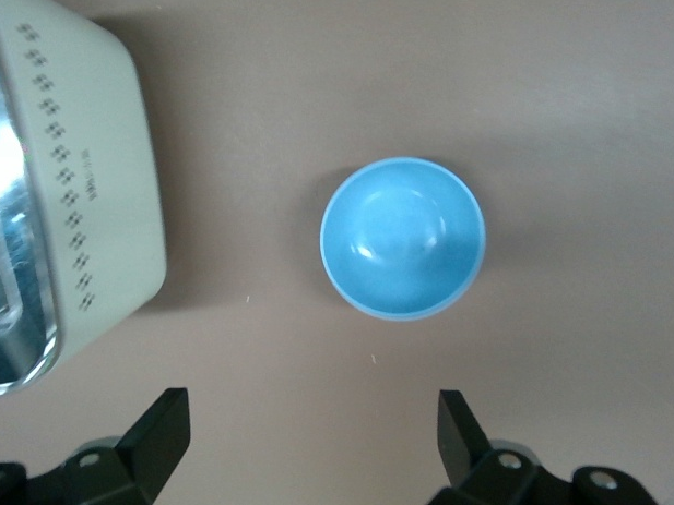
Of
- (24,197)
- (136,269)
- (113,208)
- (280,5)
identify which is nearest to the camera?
(24,197)

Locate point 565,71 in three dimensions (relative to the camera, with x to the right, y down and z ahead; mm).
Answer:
(199, -158, 366)

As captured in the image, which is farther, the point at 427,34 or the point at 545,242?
the point at 545,242

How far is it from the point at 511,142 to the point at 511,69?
2.45 inches

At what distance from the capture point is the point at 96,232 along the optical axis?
27.8 centimetres

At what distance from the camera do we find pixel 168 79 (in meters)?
0.373

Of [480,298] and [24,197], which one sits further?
[480,298]

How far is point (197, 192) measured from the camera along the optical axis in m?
0.394

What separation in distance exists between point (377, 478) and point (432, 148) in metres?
0.350

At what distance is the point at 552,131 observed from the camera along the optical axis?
0.377 m

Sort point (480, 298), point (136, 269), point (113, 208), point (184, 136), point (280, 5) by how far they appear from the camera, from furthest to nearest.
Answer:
point (480, 298) → point (184, 136) → point (280, 5) → point (136, 269) → point (113, 208)

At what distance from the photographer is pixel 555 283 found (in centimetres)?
40.6

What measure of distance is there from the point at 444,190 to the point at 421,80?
102 mm

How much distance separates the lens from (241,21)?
0.362 meters

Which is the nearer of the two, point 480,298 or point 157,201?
point 157,201

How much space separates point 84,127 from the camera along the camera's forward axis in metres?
0.272

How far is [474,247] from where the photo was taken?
35.6 cm

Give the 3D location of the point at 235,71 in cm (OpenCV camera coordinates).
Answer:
(-8.9, -15.9, 37.1)

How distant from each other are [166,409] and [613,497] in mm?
122

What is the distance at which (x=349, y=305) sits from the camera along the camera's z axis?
0.417 meters

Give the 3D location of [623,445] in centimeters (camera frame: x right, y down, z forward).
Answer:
(30.4, 20.5, 44.2)

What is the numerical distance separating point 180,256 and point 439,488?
14.52 inches

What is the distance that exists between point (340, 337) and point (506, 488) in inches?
13.06
